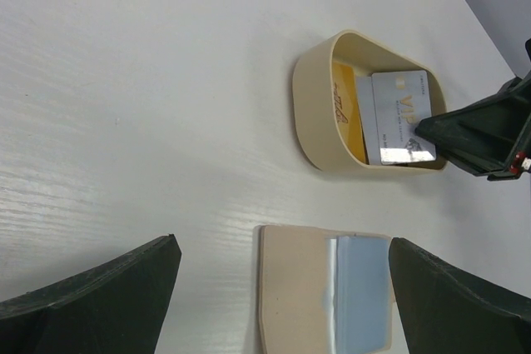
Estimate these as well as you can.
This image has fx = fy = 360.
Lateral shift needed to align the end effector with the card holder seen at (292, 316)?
0.2 cm to the right
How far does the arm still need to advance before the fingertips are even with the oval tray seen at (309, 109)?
12.9 cm
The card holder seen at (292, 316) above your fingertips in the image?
No
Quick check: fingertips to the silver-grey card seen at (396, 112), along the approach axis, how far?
19.2 cm
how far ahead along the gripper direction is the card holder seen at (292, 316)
1.6 cm
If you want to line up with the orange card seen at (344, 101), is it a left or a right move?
Right
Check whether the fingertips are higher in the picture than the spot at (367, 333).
Yes
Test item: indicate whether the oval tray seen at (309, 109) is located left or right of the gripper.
Right
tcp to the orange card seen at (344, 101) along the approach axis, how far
17.4 cm
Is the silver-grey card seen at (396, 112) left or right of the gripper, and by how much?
9.4 cm to the right
